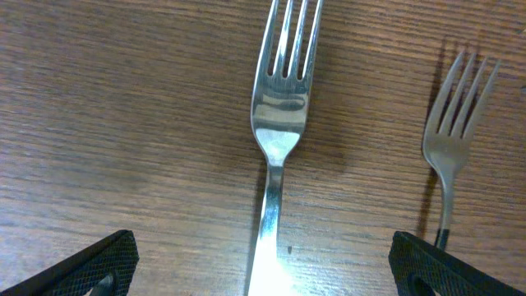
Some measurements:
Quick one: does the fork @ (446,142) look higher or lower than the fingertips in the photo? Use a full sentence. The fork @ (446,142) is higher in the photo.
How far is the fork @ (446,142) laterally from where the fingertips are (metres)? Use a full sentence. The arm's lateral step to align the jaws with the fork @ (446,142) is 0.092 m right.
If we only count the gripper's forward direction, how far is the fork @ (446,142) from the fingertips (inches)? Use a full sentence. The axial distance from the jaws to the fork @ (446,142) is 1.9 in.
